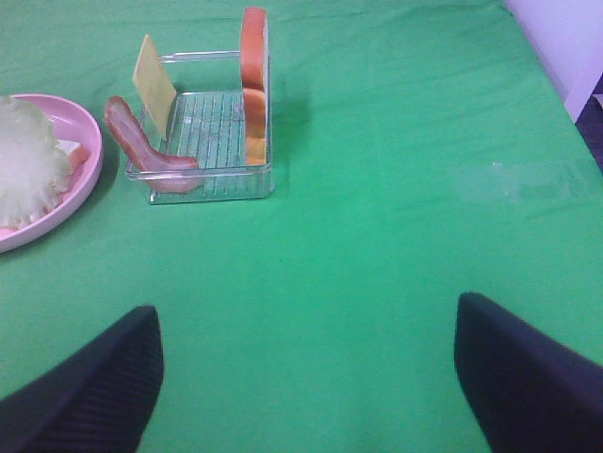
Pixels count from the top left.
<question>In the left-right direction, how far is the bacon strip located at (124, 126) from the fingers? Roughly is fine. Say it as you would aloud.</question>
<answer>left six inches</answer>
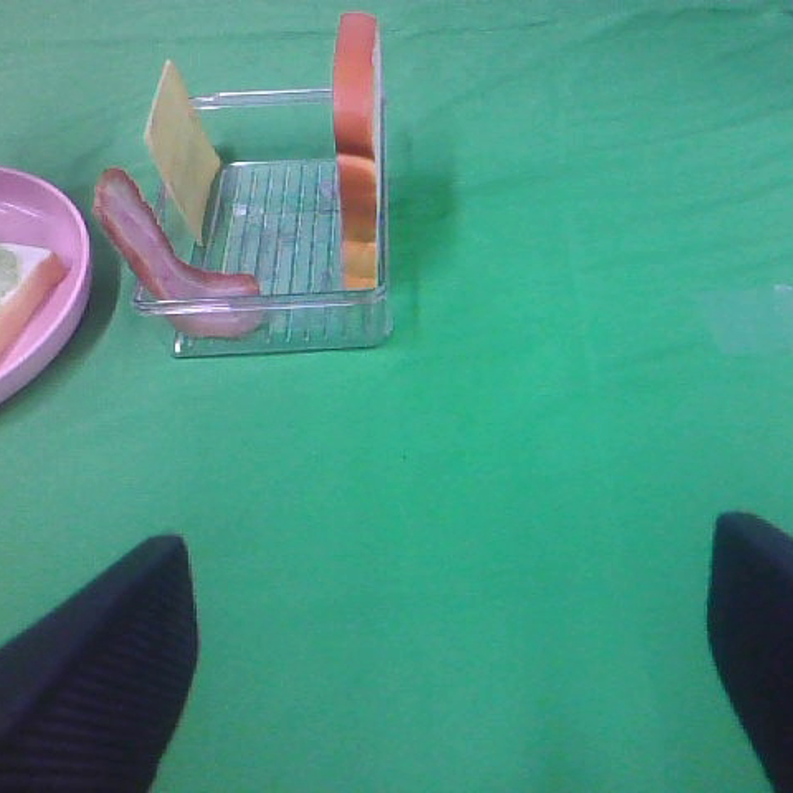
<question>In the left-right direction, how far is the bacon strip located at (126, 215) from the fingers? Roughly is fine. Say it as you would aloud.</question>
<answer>left six inches</answer>
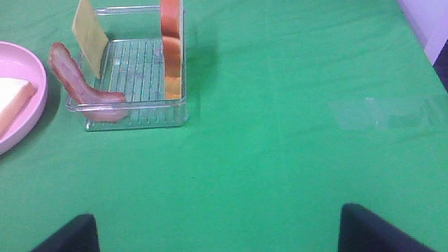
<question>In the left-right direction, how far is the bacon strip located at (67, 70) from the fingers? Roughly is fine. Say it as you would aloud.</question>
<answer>left six inches</answer>
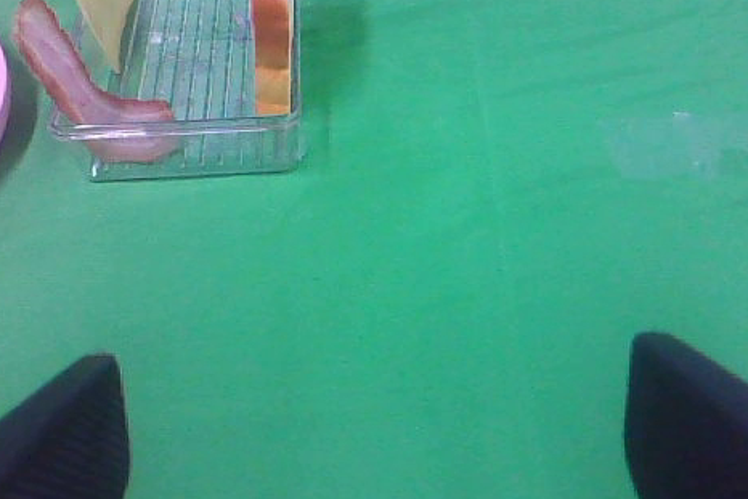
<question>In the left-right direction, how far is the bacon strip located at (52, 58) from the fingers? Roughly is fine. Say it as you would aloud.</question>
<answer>left six inches</answer>
